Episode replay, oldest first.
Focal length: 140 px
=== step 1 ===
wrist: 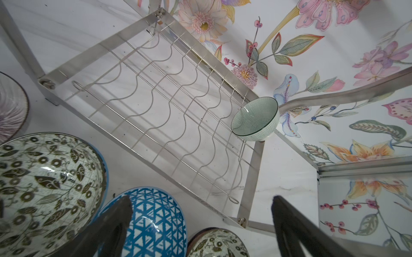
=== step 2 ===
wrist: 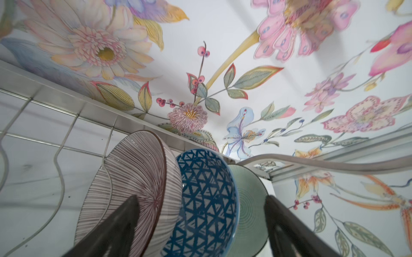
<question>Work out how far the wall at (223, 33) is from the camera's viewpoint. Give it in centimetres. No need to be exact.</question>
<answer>20</answer>
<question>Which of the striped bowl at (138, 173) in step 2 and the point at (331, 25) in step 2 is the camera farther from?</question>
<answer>point at (331, 25) in step 2</answer>
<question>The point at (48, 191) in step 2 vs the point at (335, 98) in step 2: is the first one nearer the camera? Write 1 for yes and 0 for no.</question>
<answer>1</answer>
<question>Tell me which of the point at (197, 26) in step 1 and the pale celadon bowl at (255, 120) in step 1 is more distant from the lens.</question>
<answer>point at (197, 26) in step 1</answer>
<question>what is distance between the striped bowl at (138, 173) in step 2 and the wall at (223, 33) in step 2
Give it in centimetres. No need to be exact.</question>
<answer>20</answer>
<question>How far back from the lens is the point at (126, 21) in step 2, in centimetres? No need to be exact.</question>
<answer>18</answer>
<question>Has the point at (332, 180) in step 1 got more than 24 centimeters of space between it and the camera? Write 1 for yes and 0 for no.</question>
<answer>1</answer>
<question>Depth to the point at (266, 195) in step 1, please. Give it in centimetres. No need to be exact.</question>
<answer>37</answer>
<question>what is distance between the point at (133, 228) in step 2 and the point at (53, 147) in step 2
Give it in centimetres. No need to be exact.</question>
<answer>15</answer>
